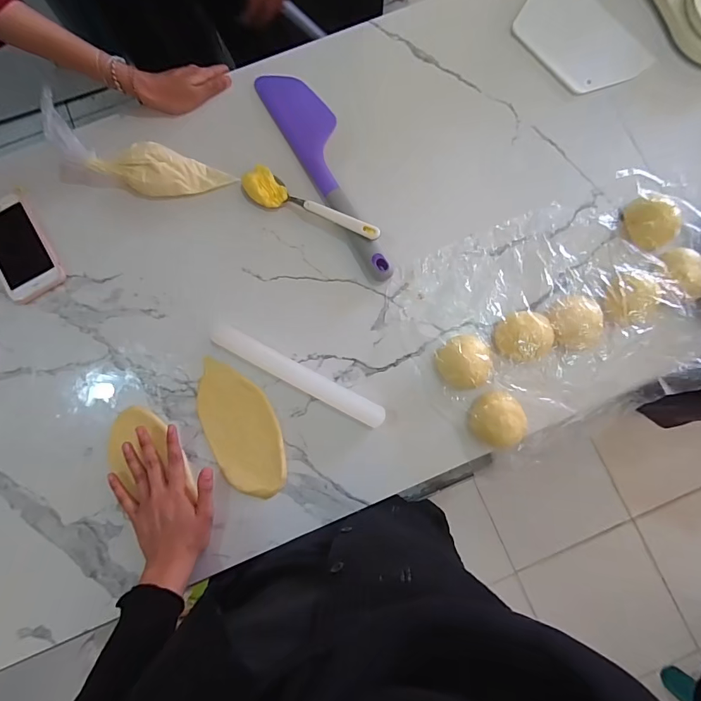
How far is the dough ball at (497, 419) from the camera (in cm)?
46.1
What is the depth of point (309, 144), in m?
0.499
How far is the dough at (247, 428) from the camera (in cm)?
47.6
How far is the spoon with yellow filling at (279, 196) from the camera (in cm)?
49.8
